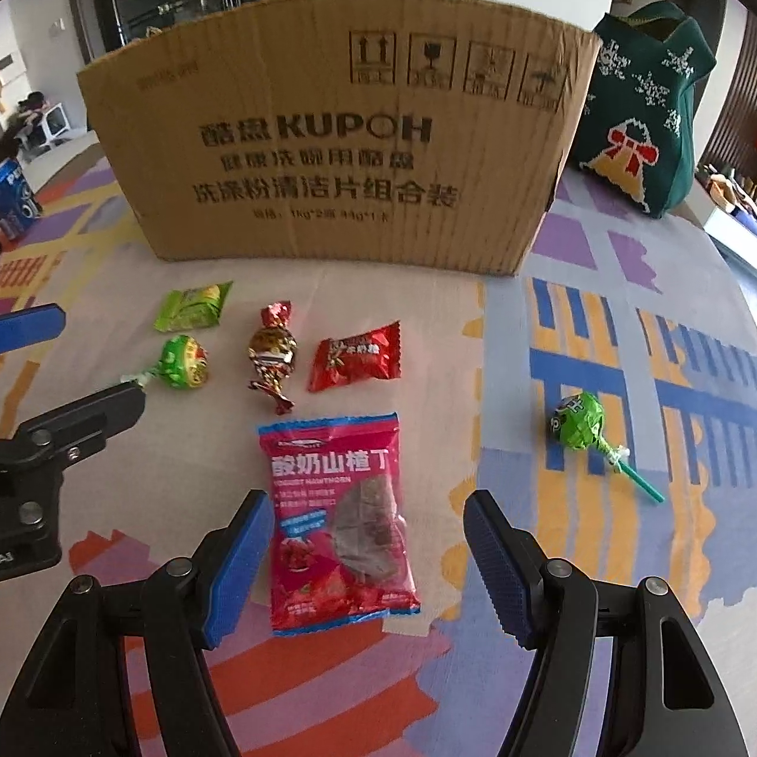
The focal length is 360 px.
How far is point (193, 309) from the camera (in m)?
0.168
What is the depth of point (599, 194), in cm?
24.9
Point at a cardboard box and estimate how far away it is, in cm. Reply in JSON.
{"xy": [339, 140], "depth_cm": 12.5}
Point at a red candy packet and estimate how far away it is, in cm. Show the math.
Pixel: (356, 357)
Endpoints: (350, 336), (358, 382)
Size in pixels = sqrt((358 - 350)^2 + (382 - 336)^2) = 47 px
Actual size ≈ 2.0 cm
Distance = focal length * actual size / size in pixels = 360 * 2.0 / 47 = 15.3 cm
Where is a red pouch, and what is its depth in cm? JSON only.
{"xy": [339, 516], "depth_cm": 12.3}
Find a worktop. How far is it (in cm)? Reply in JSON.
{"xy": [628, 275], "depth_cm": 20.1}
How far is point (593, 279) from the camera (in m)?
0.197
